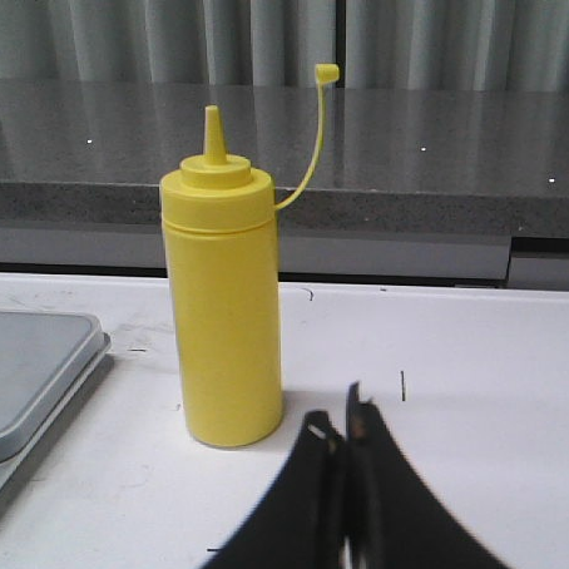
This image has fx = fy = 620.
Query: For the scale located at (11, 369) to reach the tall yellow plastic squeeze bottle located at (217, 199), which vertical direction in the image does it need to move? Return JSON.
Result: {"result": "up"}
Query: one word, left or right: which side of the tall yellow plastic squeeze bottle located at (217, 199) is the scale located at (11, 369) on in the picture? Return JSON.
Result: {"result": "left"}
